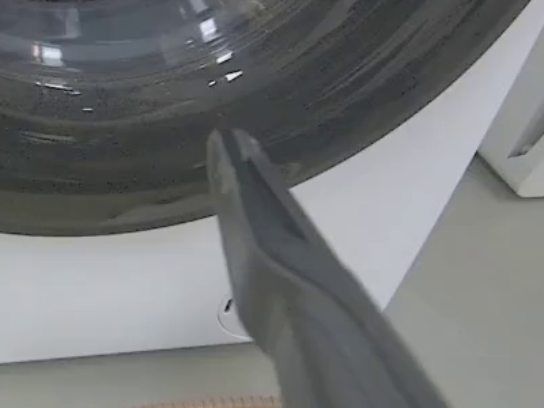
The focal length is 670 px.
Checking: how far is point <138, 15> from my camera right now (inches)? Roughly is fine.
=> ~16 in.
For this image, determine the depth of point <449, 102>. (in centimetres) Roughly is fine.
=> ~50 cm.
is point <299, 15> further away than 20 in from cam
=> No.
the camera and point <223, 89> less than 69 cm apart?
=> Yes.
